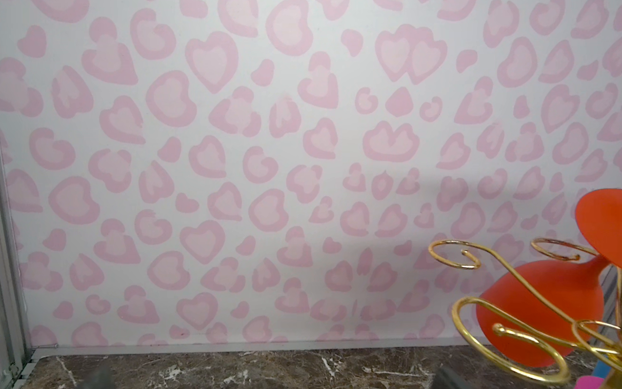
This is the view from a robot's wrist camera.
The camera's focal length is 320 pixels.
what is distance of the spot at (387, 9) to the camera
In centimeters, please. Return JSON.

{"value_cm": 49.9}

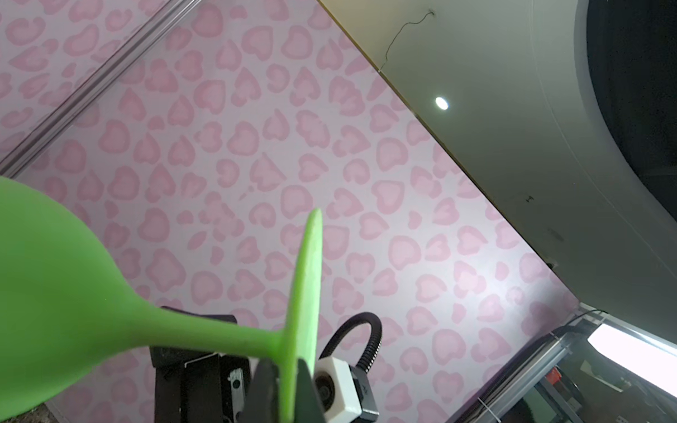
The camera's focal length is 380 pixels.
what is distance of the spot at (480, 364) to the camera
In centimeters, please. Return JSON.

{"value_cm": 89.7}

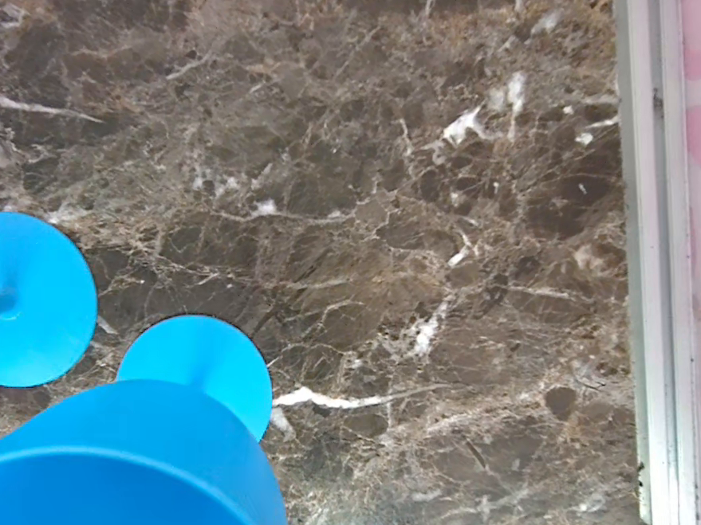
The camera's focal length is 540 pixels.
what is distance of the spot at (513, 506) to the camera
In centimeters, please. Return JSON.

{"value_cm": 27.6}

